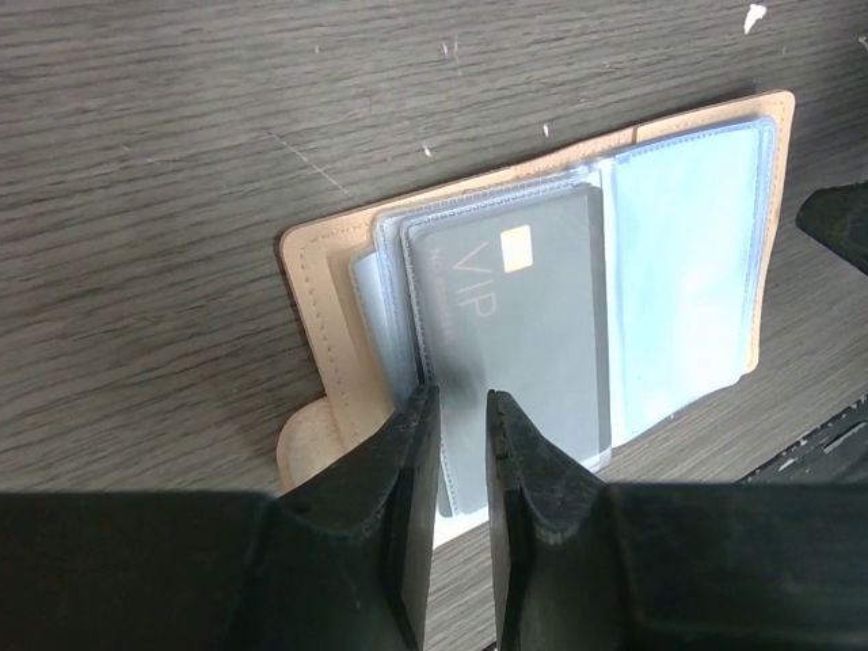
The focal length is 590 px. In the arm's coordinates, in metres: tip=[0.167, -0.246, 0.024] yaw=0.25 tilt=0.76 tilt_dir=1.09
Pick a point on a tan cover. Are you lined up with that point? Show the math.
Tan cover: at (319, 244)
Going straight down, the gripper lands at: (448, 392)
Offset right in the picture ~ -0.030 m
Offset up in the picture ~ 0.042 m
Picture right, in the arm's axes = (cos(yaw), sin(yaw)) = (cos(0.25), sin(0.25)) = (0.969, 0.247)
Picture up, in the arm's axes = (-sin(yaw), cos(yaw)) = (-0.247, 0.969)
Move = offset right * picture right + offset up * picture up = -0.030 * (0.969, 0.247) + 0.042 * (-0.247, 0.969) = (-0.039, 0.033) m
Goal = tip + move = (0.167, -0.246) + (-0.039, 0.033) = (0.128, -0.213) m
Length of the move = sqrt((-0.039)**2 + 0.033**2) = 0.051 m
Lined up (within 0.02 m)? 0.051 >= 0.02, so no
